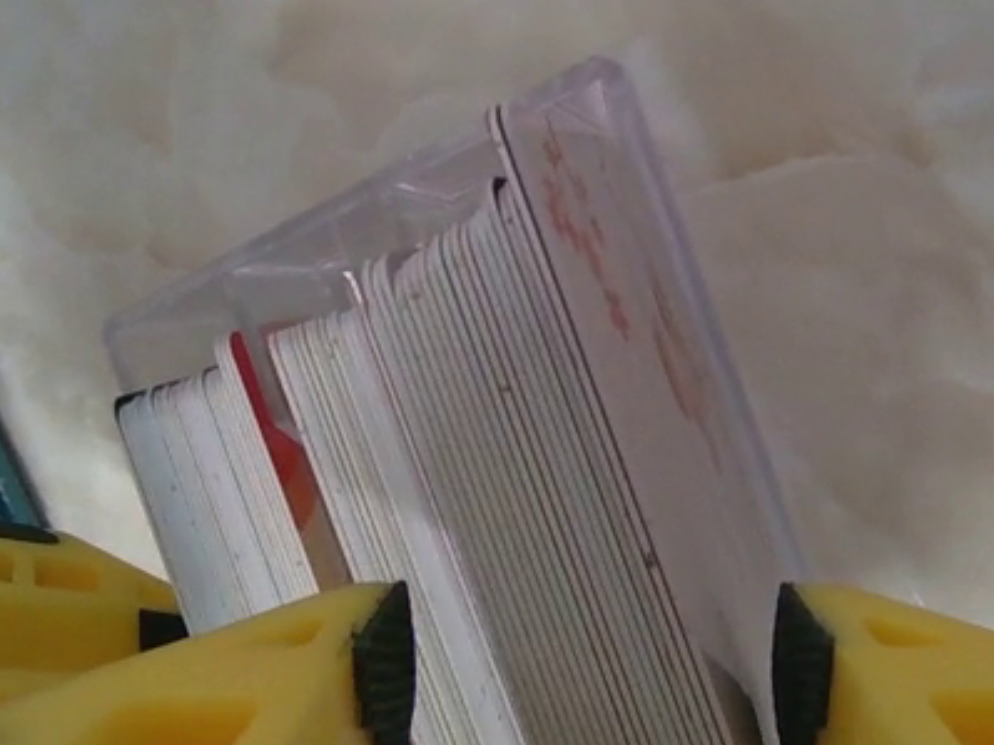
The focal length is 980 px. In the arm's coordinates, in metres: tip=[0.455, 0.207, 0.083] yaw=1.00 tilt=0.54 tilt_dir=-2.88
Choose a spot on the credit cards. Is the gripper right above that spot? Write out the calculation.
Credit cards: at (514, 524)
Spot straight below the gripper: (771, 441)
Offset right in the image ≈ -0.011 m
Offset up in the image ≈ 0.007 m, ignoring height (the point only appears below the landing spot because of the viewpoint)
Image right, in the arm's axes = (cos(yaw), sin(yaw)) = (cos(1.00), sin(1.00)) = (0.540, 0.841)
Image up, in the arm's axes = (-sin(yaw), cos(yaw)) = (-0.841, 0.540)
Move = offset right · image right + offset up · image up = -0.011 · (0.540, 0.841) + 0.007 · (-0.841, 0.540) = (-0.012, -0.005) m
New position = tip + move = (0.455, 0.207) + (-0.012, -0.005) = (0.443, 0.202) m
Distance to move = √((-0.012)² + (-0.005)²) = 0.013 m
Lined up (within 0.02 m)? 0.013 < 0.02, so yes
